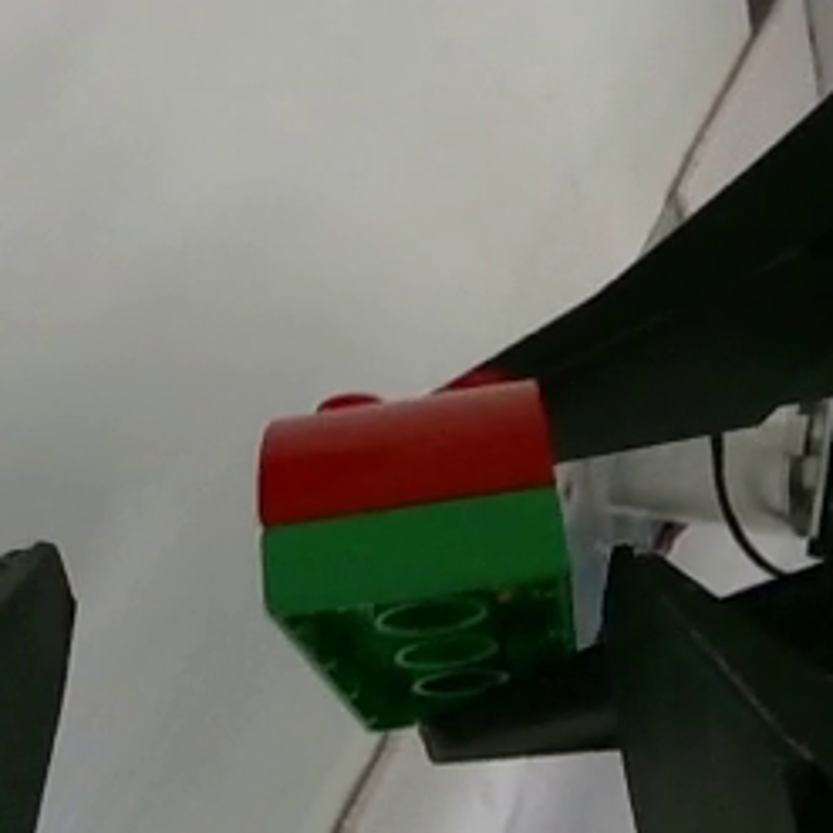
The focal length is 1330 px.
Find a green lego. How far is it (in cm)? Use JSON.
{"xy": [419, 608], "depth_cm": 14.3}
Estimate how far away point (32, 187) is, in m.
0.279
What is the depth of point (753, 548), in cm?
51.4
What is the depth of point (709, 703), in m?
0.104
